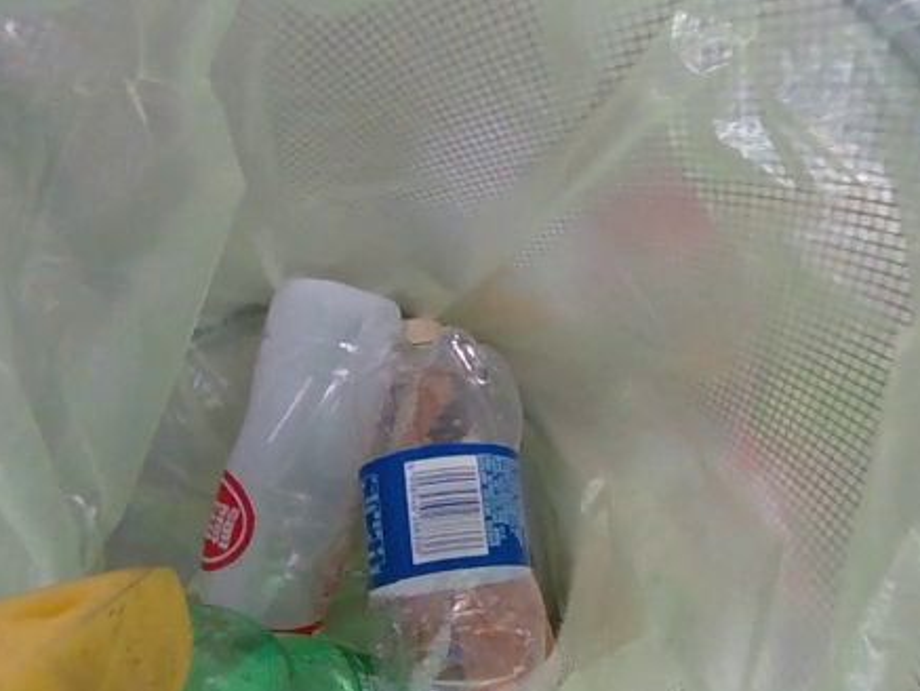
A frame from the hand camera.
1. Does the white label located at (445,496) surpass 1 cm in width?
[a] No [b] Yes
[b] Yes
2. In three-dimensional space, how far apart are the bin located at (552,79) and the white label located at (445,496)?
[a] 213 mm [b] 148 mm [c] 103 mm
[b] 148 mm
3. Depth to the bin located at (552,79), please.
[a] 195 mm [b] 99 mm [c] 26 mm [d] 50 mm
[a] 195 mm
